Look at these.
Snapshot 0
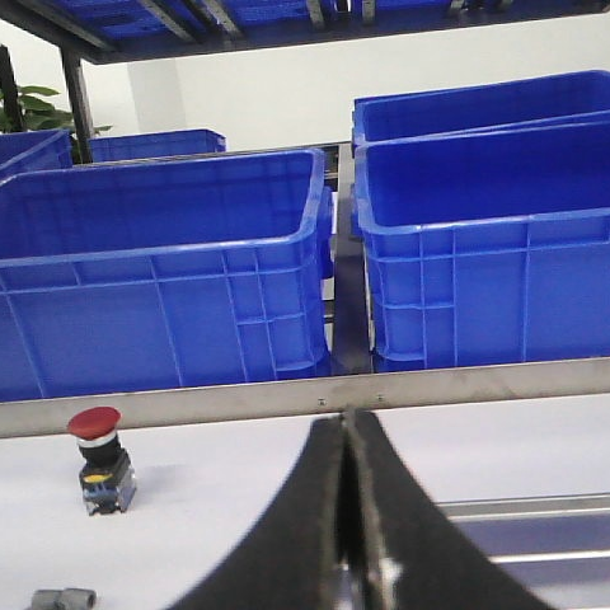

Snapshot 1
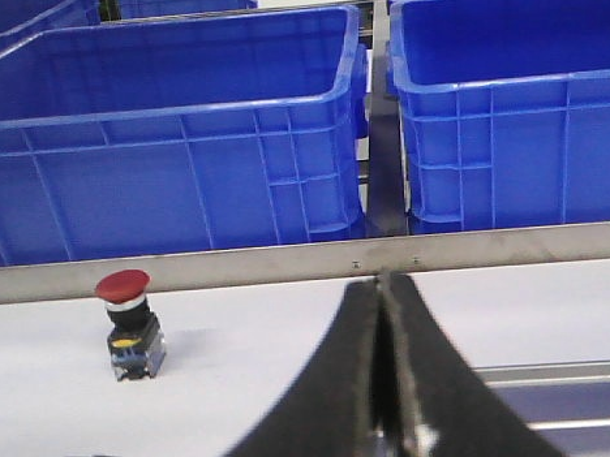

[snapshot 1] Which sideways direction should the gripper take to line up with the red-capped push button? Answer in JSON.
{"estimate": "left"}
